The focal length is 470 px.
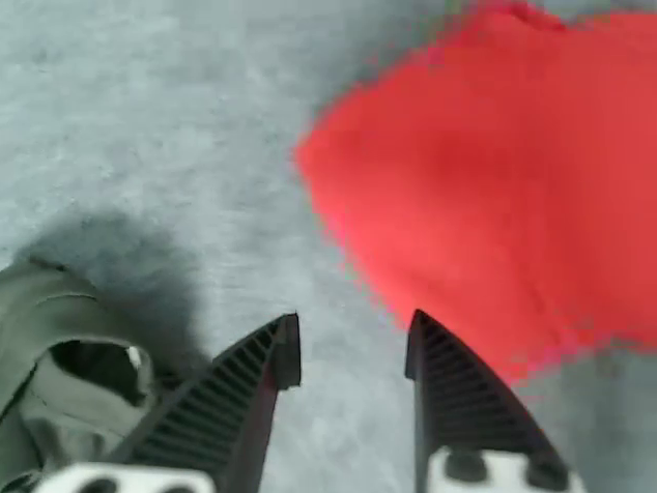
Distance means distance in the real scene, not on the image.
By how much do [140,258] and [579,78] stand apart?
0.208 metres

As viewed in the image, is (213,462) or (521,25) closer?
(213,462)

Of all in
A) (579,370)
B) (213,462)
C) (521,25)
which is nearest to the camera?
(213,462)

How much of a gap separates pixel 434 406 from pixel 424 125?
13.9 cm

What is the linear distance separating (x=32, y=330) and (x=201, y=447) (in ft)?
0.444

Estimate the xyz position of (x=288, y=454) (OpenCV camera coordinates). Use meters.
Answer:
(-0.020, 0.105, 0.237)

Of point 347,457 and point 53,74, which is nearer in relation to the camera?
point 53,74

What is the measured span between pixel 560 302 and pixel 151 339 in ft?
0.632

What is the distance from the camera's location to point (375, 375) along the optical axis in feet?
0.739

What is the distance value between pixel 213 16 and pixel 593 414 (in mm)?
249

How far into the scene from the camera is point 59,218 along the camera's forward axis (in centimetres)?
22.2

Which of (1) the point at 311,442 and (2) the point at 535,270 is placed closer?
(2) the point at 535,270

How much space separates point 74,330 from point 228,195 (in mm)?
83

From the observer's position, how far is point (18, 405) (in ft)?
0.619

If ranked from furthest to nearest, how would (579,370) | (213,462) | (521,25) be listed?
(579,370) → (521,25) → (213,462)

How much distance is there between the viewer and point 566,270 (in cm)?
20.9

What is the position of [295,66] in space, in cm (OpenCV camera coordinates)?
(-1.4, -7.7, 20.1)

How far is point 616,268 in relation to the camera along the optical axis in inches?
8.14

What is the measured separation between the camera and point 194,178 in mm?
212

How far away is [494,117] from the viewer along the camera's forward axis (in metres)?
0.199

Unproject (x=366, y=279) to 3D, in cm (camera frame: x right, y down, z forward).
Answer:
(1.8, 1.5, 21.6)

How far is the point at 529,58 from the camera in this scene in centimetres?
19.4

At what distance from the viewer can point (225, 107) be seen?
20.6 cm
